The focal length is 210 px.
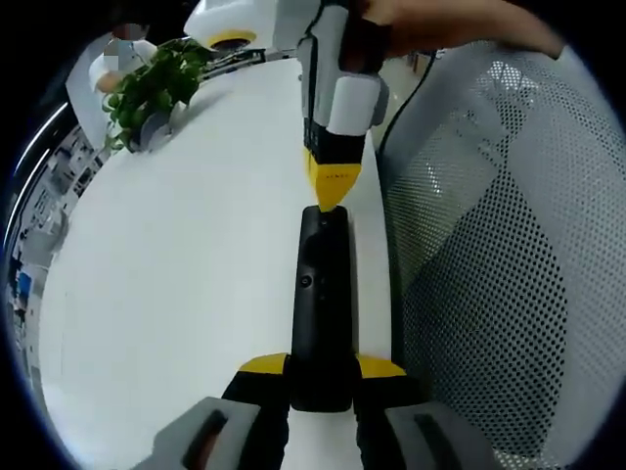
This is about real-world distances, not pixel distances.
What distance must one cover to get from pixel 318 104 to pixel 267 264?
0.12 meters

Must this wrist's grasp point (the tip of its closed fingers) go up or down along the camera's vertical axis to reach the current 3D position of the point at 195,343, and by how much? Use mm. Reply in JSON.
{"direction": "down", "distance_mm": 24}

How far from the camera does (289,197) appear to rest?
7.84 inches

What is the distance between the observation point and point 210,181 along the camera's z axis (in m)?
0.23

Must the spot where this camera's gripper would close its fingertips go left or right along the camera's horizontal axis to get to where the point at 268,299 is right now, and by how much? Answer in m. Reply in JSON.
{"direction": "left", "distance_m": 0.039}

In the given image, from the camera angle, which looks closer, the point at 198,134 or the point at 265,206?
the point at 265,206

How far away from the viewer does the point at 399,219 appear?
17.6cm

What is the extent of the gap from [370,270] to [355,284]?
1.7 centimetres

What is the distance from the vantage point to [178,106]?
375 millimetres

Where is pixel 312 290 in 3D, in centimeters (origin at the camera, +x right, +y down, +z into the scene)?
(-0.7, 2.4, 12.8)

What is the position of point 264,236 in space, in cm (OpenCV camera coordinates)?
(-5.3, -1.3, 17.8)

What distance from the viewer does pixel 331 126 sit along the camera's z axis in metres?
0.09

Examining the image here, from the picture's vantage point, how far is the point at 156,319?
0.14 m

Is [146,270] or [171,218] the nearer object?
[146,270]

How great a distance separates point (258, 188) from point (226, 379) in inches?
7.33

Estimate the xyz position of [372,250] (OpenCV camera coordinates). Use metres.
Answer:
(0.039, -0.001, 0.164)

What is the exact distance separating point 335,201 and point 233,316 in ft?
0.38

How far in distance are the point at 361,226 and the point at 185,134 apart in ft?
1.49

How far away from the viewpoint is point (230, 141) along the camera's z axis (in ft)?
0.91

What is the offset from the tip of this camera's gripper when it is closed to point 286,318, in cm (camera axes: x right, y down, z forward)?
(-2.5, -0.2, 1.7)

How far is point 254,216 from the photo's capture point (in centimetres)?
19.0

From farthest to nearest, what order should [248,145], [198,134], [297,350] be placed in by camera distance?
[198,134]
[248,145]
[297,350]

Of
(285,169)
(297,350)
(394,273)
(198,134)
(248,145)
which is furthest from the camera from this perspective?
(198,134)

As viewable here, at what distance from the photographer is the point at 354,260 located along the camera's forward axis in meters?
0.16

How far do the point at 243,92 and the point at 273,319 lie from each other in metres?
0.64

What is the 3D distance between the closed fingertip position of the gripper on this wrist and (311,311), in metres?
0.01

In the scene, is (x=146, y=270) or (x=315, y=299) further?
(x=146, y=270)
